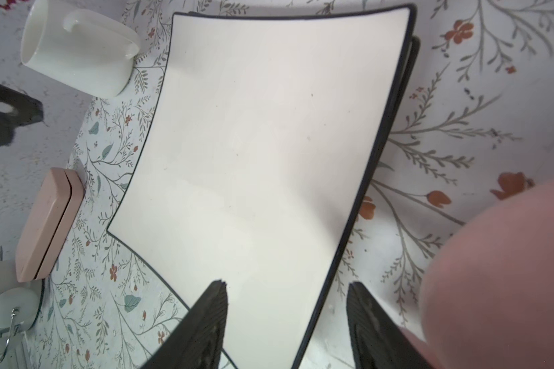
[request] When laying out callouts, which side of the white mug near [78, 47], right or left, is farther from the gripper?
[reply] left
[request] With x growing to the right, is centre_x minus the white mug's x less than zero?
[reply] no
